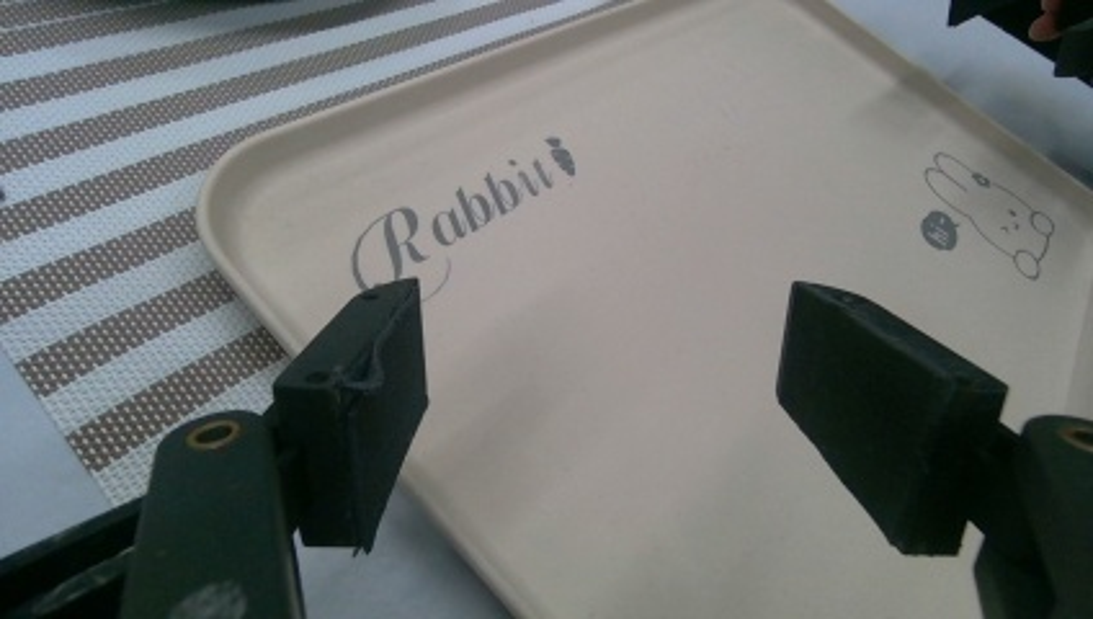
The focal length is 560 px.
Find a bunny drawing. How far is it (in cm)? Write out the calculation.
Pixel: (993, 215)
Edges: (937, 152), (1045, 256)
Size in pixels = sqrt((1045 - 937)**2 + (256 - 152)**2) = 150 px
True size ~ 7.5 cm
Distance from the camera = focal length * true size / size in pixels = 560 * 7.5 / 150 = 28.0 cm
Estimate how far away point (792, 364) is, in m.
0.103
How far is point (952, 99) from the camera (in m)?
0.329
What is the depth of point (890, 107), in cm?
32.2
